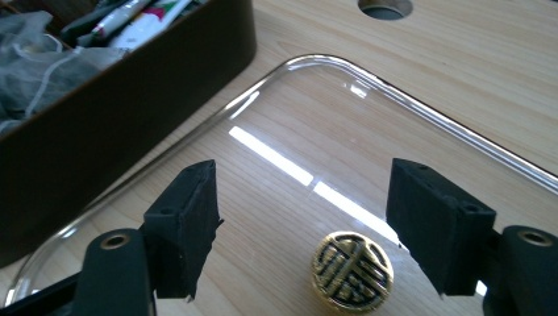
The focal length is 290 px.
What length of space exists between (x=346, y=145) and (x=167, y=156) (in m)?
0.116

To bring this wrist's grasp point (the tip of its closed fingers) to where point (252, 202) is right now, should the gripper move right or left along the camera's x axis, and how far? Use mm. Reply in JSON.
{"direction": "left", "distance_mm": 24}

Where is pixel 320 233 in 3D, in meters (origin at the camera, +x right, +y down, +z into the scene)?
(0.023, 0.041, 0.155)

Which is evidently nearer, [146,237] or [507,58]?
[146,237]

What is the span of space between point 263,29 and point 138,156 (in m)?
0.152

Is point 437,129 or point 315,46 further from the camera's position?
point 315,46

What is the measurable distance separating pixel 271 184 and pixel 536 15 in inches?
10.99

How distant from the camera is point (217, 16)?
176 millimetres

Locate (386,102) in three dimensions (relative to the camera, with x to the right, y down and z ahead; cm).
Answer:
(7.6, -4.0, 20.3)

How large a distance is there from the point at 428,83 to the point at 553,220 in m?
0.112

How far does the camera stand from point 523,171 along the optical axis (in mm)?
171

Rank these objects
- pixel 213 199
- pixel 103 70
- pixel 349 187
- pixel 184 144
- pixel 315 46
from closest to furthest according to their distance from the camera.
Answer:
pixel 213 199, pixel 103 70, pixel 349 187, pixel 184 144, pixel 315 46

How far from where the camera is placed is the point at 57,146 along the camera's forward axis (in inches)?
5.33

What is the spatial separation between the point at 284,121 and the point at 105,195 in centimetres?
12.0

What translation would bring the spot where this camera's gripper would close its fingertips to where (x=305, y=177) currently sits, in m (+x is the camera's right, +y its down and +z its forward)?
(0.008, 0.005, 0.061)

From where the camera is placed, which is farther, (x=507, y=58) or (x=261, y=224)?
(x=507, y=58)

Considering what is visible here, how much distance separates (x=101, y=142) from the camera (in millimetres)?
154

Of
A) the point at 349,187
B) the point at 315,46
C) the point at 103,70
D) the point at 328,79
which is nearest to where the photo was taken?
the point at 103,70

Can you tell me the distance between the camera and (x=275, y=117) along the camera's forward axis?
199 millimetres

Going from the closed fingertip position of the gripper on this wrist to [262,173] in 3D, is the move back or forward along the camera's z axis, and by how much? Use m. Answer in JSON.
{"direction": "forward", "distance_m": 0.064}

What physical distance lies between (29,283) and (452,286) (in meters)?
0.190

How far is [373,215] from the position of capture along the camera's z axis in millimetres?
160

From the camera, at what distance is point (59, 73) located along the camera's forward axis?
0.145 metres

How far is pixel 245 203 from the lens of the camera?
0.545 ft

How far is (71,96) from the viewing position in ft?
0.423

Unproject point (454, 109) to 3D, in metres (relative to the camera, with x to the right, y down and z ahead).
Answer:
(0.122, -0.033, 0.198)

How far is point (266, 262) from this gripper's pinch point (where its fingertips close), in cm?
6.2
